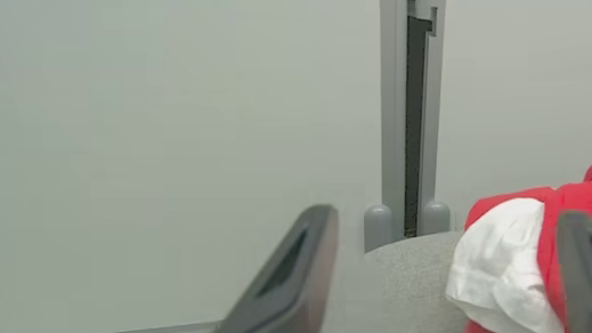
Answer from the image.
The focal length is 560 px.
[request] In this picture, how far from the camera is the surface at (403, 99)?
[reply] The surface at (403, 99) sits about 70.5 cm away.
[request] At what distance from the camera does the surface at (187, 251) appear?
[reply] Depth: 78.5 cm.
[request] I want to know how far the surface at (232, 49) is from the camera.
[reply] Roughly 68.0 cm from the viewpoint.
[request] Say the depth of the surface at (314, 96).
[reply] Depth: 70.0 cm.
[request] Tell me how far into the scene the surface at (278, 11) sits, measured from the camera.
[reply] Roughly 66.2 cm.
